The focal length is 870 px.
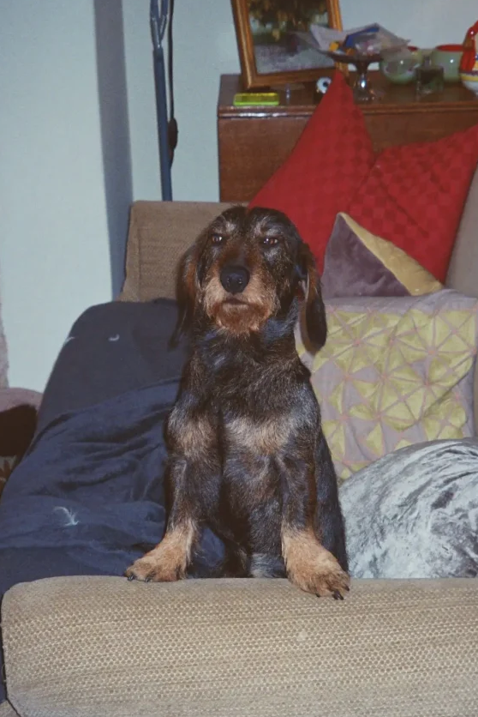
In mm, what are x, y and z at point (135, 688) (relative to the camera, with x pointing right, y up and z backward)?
(-150, -478, -1255)

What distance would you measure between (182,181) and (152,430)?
88.5 inches

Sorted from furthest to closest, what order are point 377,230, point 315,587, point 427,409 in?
point 377,230, point 427,409, point 315,587

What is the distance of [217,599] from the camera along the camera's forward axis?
132 centimetres

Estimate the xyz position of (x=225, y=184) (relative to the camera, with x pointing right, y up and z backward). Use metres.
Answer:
(-0.05, 0.70, -3.55)

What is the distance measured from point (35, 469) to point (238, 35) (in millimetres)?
2373

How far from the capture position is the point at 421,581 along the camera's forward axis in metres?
1.36

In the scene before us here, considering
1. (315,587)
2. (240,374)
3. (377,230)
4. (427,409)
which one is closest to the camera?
(315,587)

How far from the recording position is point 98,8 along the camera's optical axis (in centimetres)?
305

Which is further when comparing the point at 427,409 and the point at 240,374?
the point at 427,409

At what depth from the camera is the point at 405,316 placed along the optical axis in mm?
2212

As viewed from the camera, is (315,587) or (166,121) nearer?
(315,587)

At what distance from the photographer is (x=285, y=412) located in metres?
1.68

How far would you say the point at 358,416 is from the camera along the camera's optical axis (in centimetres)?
220

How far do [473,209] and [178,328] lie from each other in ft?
3.11

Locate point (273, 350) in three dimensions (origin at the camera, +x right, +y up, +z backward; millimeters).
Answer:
(69, 16, -1747)

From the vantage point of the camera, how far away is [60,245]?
317 centimetres

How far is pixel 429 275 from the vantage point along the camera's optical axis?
2.38 meters

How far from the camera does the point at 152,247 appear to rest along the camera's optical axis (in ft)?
10.1

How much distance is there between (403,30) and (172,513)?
2940mm

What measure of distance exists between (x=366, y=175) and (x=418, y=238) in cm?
33

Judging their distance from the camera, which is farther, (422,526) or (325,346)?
(325,346)

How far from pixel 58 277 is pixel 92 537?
1.55m
